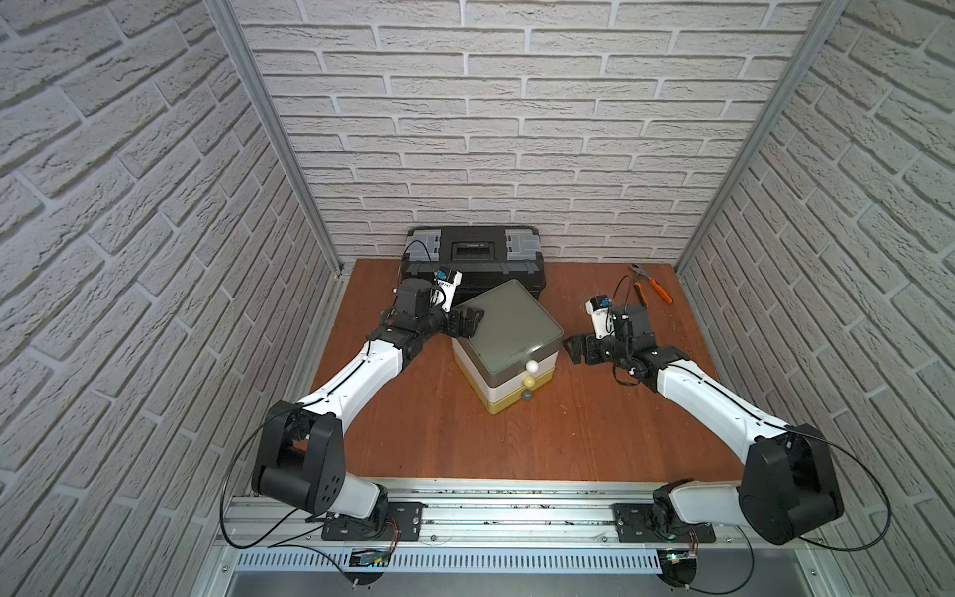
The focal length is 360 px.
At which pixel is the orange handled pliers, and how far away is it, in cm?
(637, 280), 119.7 cm
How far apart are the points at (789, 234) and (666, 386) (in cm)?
53.7
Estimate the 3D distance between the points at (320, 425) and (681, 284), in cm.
121.8
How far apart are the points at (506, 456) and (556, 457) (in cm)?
11.8
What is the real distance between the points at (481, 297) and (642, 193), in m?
0.593
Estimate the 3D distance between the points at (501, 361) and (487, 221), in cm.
53.0
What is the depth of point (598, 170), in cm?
100.3
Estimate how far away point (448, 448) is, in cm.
86.4
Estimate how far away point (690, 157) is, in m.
0.965
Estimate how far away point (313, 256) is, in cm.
112.8
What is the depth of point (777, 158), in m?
0.854
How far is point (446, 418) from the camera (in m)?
0.897
